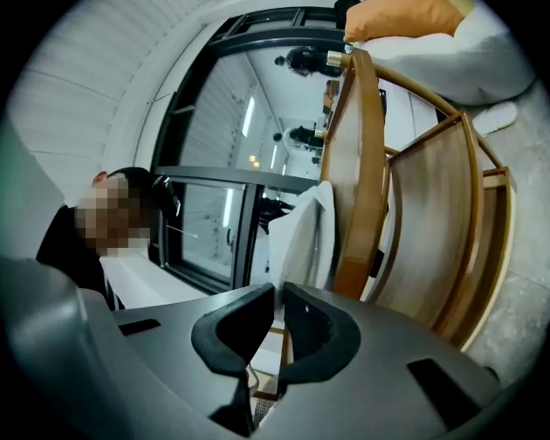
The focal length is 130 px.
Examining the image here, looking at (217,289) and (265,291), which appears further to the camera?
(217,289)

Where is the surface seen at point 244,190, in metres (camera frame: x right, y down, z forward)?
(-0.184, -0.179, 0.787)

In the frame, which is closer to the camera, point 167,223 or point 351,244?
point 351,244

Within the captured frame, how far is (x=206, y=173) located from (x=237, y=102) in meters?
3.499

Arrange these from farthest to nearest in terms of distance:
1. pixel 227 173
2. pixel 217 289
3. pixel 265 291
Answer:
pixel 217 289 → pixel 227 173 → pixel 265 291

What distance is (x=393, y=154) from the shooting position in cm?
29.5

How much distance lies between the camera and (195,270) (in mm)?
1064

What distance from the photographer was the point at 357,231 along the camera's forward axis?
0.102 metres

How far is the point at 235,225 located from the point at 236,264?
0.857 ft

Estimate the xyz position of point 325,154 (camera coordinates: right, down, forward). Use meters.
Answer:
(0.138, -0.183, 0.328)

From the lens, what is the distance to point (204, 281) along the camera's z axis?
38.08 inches

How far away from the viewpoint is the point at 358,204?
10.3cm

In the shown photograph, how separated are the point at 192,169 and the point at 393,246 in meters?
1.163

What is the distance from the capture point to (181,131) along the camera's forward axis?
113.9cm

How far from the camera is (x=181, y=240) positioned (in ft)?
3.681

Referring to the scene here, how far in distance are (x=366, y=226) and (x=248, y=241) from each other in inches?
30.69

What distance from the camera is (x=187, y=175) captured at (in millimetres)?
846

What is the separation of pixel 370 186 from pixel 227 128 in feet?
12.342

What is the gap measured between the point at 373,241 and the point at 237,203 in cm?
82.9

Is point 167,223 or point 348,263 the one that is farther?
point 167,223

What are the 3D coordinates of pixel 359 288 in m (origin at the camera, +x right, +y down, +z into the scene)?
(0.077, 0.063, 0.100)

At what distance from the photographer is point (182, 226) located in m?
1.110

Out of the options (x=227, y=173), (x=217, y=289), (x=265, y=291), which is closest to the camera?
(x=265, y=291)
